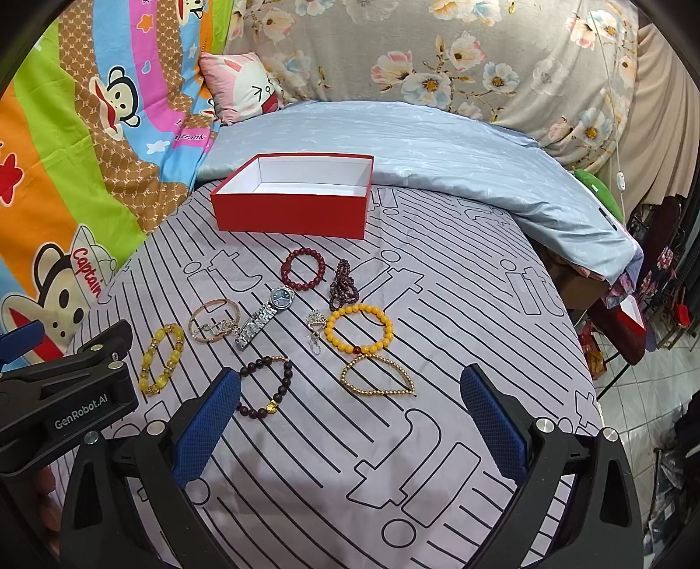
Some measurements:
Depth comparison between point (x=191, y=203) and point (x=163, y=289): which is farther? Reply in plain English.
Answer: Comparing point (x=191, y=203) with point (x=163, y=289), the object at greater depth is point (x=191, y=203).
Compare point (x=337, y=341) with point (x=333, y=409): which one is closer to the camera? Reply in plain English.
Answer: From the camera's viewpoint, the closer of point (x=337, y=341) and point (x=333, y=409) is point (x=333, y=409).
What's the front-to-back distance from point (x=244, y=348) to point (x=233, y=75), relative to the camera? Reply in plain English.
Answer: The depth gap between point (x=244, y=348) and the farther point (x=233, y=75) is 17.9 inches.
